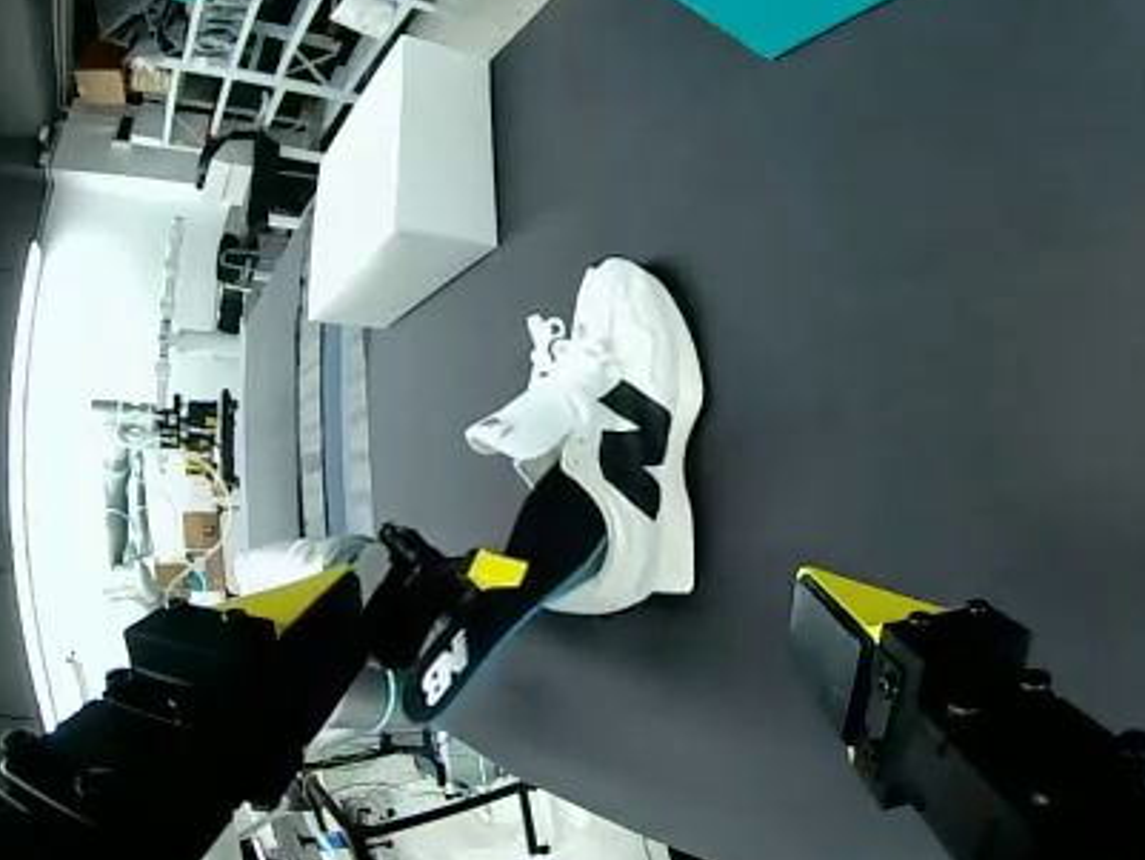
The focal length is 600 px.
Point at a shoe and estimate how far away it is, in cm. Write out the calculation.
Position in the image: (609, 407)
Endpoints: (469, 429), (686, 440)
Size in the image = sqrt((686 - 469)^2 + (440 - 429)^2) = 217 px
True size ≈ 16.7 cm
Distance = focal length * true size / size in the image = 600 * 16.7 / 217 = 46.2 cm
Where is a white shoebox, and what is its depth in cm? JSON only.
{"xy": [406, 212], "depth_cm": 64.8}
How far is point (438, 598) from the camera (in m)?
0.446
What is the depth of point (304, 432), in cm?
147.6
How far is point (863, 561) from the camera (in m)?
0.352
